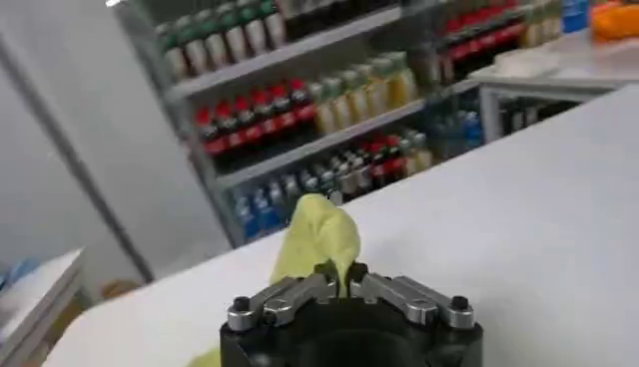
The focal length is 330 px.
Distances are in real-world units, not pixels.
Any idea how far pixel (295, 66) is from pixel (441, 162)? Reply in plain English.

Straight line: 78 cm.

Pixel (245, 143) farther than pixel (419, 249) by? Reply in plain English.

By about 82 cm.

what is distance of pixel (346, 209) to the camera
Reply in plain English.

About 60 cm.

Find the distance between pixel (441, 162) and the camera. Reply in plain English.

About 141 cm.

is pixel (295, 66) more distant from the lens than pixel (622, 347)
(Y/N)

Y

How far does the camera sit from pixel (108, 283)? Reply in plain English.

The depth is 183 cm.

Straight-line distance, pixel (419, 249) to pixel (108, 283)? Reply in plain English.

Best guess: 198 cm.

